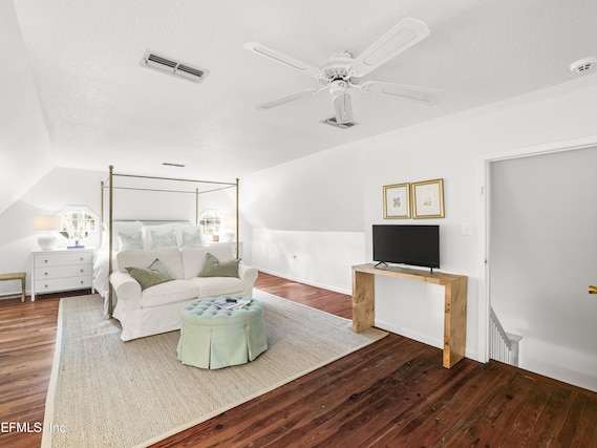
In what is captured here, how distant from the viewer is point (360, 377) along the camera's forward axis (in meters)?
2.56

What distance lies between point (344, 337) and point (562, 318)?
286cm

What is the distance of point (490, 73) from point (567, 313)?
3.41m

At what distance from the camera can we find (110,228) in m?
3.65

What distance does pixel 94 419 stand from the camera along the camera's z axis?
191 centimetres

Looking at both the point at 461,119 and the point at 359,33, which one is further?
the point at 461,119

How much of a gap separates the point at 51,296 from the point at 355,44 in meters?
5.85

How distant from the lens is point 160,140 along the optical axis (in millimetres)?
3571

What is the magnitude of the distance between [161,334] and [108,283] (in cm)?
114

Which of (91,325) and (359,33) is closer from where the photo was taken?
(359,33)

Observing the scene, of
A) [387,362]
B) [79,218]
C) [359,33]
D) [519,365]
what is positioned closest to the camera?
[359,33]

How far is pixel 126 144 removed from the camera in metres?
3.72

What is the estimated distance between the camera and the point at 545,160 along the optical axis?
3396 mm

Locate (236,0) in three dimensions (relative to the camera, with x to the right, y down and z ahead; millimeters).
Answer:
(-285, -1023, 1369)

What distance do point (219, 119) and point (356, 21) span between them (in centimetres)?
173

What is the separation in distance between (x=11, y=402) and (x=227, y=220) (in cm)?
503

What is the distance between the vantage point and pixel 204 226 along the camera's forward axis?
23.0ft

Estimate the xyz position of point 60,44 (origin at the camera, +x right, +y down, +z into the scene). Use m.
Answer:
(-1.36, -1.02, 1.65)

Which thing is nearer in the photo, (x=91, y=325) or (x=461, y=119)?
(x=461, y=119)

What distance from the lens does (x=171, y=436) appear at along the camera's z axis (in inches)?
70.8

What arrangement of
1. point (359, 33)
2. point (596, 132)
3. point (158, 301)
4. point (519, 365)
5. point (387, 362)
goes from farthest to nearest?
point (519, 365), point (158, 301), point (387, 362), point (596, 132), point (359, 33)

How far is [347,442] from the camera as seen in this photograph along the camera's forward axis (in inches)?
71.7

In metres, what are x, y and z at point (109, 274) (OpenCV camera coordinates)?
(-2.46, 0.66, 3.81)
